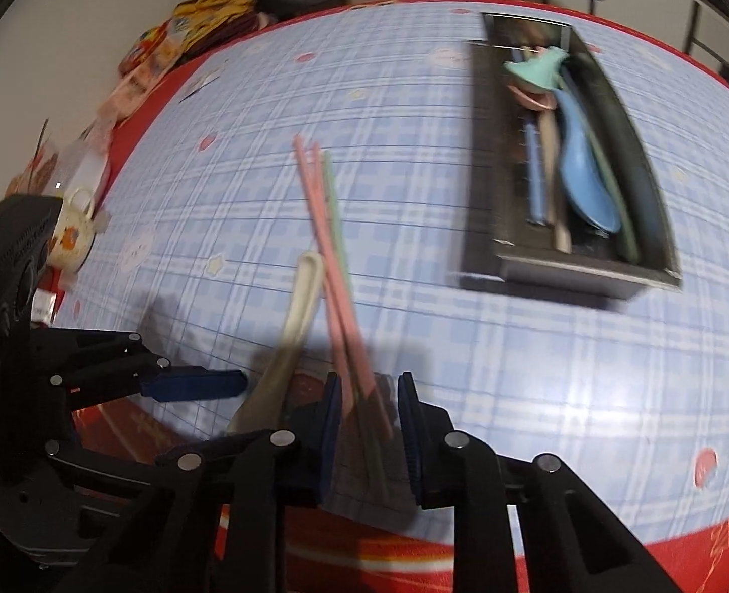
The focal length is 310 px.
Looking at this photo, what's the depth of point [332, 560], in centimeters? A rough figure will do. 12 centimeters
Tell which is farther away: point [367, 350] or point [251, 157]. Point [251, 157]
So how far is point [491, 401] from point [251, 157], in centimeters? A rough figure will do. 26 centimeters
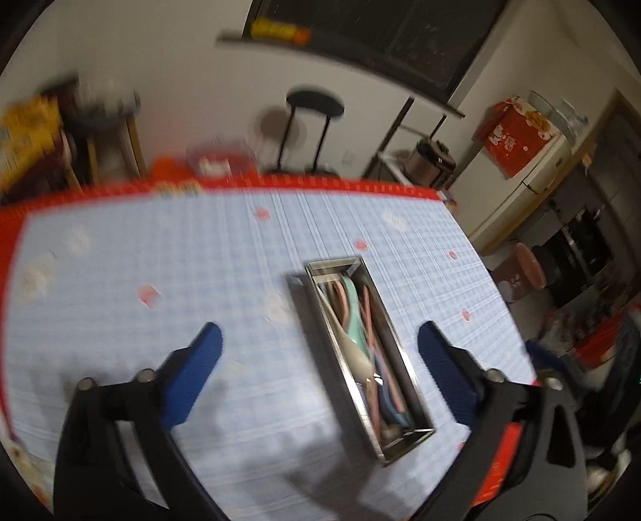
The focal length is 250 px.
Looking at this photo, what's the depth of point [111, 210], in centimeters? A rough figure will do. 30 centimeters
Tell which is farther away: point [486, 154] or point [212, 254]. Point [486, 154]
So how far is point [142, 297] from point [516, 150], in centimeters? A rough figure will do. 203 centimeters
